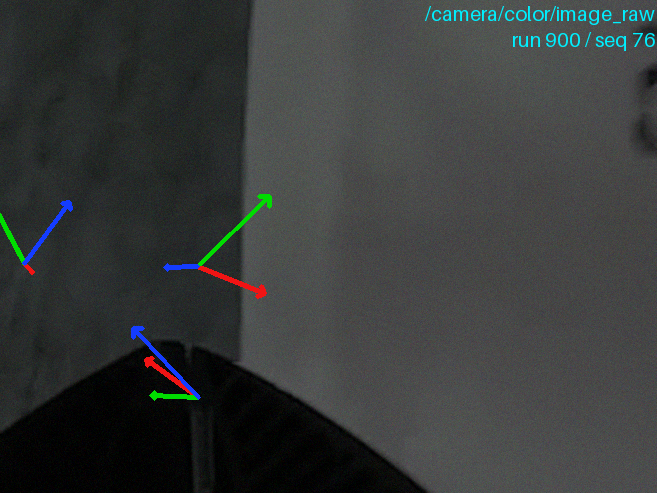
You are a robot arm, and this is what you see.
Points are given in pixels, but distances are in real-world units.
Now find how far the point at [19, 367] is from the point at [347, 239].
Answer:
2.3 inches
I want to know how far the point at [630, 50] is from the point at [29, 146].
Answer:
3.8 inches
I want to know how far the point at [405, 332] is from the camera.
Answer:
6.9 inches
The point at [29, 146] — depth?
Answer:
6.6 inches
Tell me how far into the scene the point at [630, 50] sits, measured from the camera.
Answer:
6.7 inches
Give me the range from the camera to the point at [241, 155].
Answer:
6.7 inches
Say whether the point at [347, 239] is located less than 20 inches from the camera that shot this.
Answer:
yes
